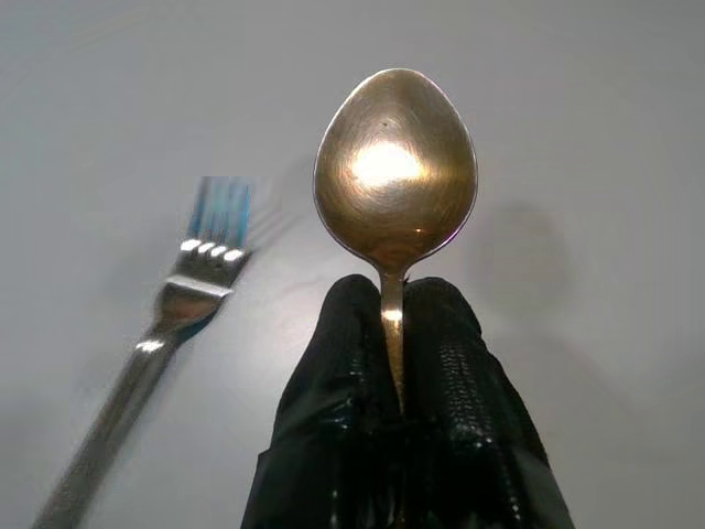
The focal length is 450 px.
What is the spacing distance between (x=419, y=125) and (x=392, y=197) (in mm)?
21

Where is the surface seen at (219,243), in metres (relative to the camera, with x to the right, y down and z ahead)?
(-0.056, -0.006, 0.187)

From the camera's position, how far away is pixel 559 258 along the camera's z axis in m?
0.196

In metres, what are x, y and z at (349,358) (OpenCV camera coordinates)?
(-0.001, 0.015, 0.068)

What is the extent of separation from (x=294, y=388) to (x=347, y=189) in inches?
2.43

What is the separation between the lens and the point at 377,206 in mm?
114

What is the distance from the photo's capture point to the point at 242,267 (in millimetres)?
184

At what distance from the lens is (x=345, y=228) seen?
116 mm

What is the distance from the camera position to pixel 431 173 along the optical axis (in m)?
0.115

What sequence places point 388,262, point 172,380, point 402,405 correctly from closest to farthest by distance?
point 402,405 → point 388,262 → point 172,380

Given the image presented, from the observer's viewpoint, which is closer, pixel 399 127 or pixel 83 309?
pixel 399 127

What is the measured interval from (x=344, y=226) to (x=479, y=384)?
6.1 centimetres

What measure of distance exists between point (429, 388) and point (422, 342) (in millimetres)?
10

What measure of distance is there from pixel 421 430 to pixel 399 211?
0.062 m

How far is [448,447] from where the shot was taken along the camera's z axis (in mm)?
60

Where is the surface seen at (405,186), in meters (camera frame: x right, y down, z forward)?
(0.013, -0.018, 0.114)

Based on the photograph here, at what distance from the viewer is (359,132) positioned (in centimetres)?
12.0

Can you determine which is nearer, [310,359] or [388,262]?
[310,359]

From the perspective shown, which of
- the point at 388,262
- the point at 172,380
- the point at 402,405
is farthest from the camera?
the point at 172,380

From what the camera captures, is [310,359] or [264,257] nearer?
[310,359]

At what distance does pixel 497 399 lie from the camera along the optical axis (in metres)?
0.064

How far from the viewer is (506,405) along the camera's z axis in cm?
6.4
